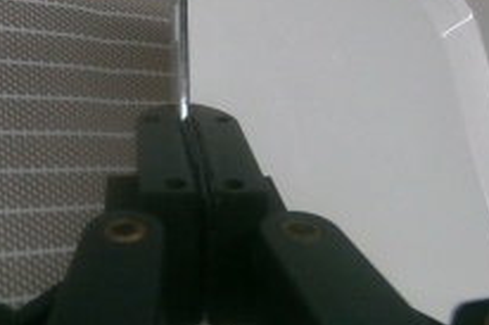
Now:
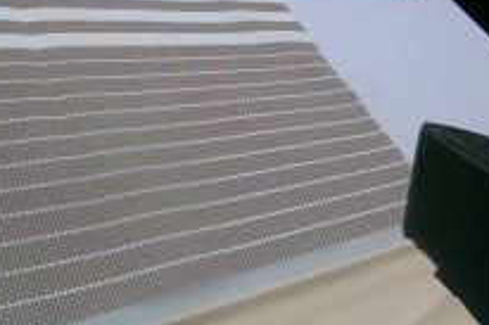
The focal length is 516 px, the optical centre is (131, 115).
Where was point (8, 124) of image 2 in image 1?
[42, 104]
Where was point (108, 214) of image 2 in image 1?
hidden
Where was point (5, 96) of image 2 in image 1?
[46, 57]
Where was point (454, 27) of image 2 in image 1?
out of view
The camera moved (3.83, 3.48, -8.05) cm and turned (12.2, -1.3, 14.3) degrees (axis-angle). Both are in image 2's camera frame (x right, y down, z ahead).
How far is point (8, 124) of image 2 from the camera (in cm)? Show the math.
Same point in image 1: (42, 104)
Lens distortion: small
Without the rotation = (42, 104) rotated by (-12.2, 1.3, -14.3) degrees = (66, 235)
Shift in y = 235 - 124 = 111 px
Pixels from centre = 235 - 115 = 120 px
Depth = (focal length · move down - pixels from centre · move ahead) / shift = (516 · 3.48 - 120 · (-8.05)) / 111 = (1795.68 - (-966)) / 111 = 2761.68 / 111 = 24.9 cm
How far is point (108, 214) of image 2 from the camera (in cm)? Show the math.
Same point in image 1: hidden, so can't triangulate
Estimated depth ≈ 23.8 cm
